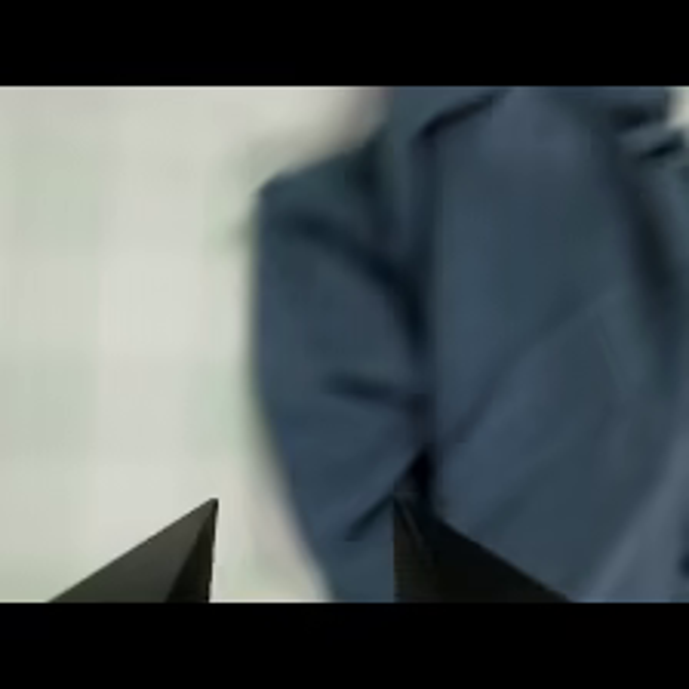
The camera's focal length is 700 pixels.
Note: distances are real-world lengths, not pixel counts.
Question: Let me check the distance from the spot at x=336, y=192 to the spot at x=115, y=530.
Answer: Estimated: 0.181 m.

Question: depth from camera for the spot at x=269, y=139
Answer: I'd say 0.315 m.

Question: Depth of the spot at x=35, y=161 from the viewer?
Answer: 0.298 m from the camera.

